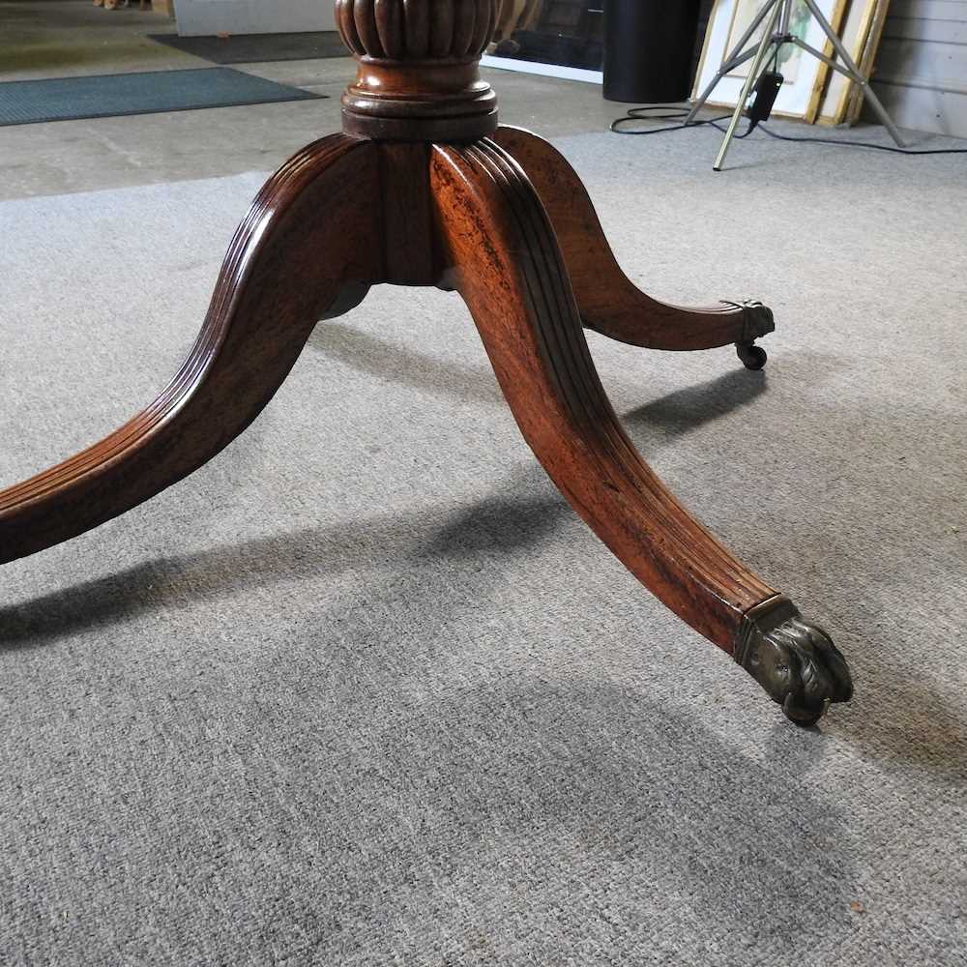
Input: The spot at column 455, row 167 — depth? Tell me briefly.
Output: That's 109.8cm.
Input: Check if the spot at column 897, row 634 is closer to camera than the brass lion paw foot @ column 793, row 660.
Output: no
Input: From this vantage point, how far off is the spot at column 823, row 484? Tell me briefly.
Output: Approximately 131.0cm.
